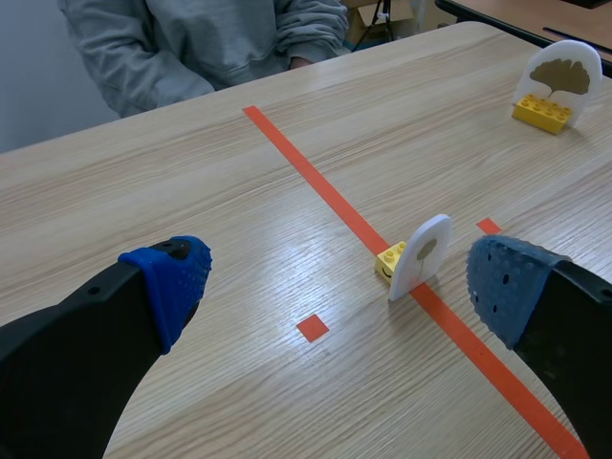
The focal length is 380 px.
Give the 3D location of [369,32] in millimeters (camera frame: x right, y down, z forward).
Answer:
(365, -1246, 2268)

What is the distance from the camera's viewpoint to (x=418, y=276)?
32.6cm

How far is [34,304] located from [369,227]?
314 mm

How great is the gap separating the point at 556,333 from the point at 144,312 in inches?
3.83

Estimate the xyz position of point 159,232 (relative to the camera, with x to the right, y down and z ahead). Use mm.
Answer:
(-151, -5, 376)

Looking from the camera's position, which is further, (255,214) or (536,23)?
(536,23)

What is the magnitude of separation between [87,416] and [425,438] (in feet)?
0.813

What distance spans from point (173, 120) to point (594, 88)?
54.2cm

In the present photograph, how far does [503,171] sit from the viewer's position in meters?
0.446

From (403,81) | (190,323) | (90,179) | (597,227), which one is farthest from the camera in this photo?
(403,81)

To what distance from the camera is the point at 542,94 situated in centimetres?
50.9

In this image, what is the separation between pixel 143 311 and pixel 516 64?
0.726 m

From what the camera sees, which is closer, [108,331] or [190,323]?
[108,331]

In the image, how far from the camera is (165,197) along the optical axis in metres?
0.408

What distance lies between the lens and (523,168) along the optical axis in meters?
0.451

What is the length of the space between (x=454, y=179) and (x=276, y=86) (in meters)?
0.297

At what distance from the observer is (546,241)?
37.8 centimetres

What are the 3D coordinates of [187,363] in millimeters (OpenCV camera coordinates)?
(-95, 99, 292)

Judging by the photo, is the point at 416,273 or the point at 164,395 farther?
the point at 416,273

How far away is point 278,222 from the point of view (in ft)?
1.269

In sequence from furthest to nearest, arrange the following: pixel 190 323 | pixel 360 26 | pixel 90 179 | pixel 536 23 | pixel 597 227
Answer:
pixel 360 26, pixel 536 23, pixel 90 179, pixel 597 227, pixel 190 323

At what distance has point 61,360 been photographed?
6.8cm

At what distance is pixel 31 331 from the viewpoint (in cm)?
6.3
